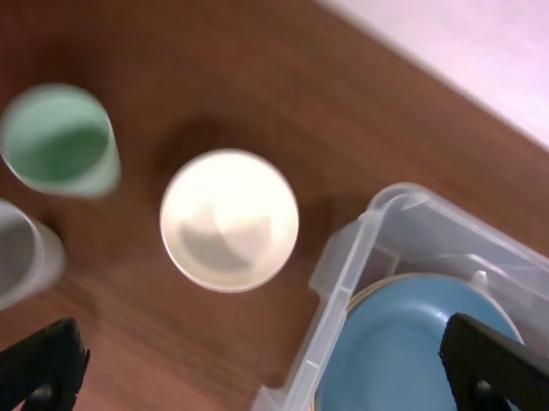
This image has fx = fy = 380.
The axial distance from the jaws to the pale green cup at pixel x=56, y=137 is 25.1cm.
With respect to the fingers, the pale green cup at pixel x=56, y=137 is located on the left.
